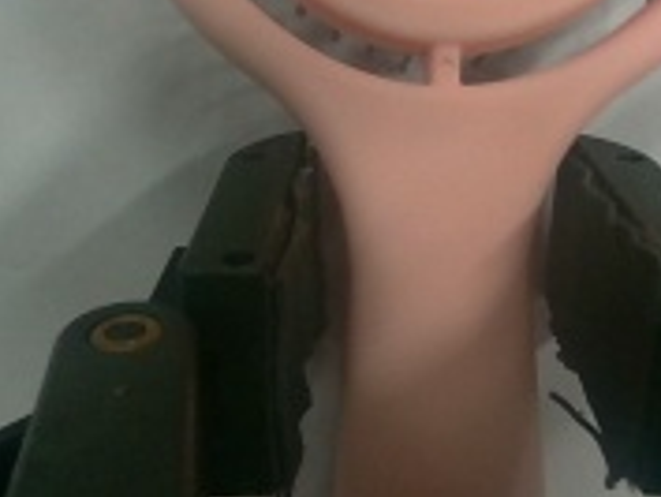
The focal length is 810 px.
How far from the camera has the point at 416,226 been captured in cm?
7.8

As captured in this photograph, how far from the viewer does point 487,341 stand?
0.078 meters

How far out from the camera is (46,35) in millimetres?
110

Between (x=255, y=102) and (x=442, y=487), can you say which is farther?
(x=255, y=102)

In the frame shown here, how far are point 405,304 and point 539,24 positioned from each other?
0.030 m

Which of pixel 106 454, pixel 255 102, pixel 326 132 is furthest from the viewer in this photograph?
pixel 255 102

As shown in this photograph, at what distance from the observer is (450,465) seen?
0.258ft

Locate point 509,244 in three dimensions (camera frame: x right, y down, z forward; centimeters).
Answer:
(1.7, 0.0, 7.8)

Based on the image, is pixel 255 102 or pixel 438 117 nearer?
pixel 438 117

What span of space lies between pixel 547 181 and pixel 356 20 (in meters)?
0.024

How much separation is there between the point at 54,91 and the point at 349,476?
2.59 inches

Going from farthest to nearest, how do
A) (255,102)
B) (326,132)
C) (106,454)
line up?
(255,102) → (326,132) → (106,454)

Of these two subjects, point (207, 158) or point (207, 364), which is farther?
point (207, 158)

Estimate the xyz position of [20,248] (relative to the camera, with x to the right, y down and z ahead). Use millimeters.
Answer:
(-42, 0, 112)

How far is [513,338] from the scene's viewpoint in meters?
0.079

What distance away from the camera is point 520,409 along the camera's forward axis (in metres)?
0.080

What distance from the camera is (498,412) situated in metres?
0.079

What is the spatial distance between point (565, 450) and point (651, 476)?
39 millimetres

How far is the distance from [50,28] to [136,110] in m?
0.017

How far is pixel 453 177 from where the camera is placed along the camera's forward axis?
0.077 m

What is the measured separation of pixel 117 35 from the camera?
0.361 feet

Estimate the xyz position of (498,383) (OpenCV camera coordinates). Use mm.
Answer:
(16, 13, 79)
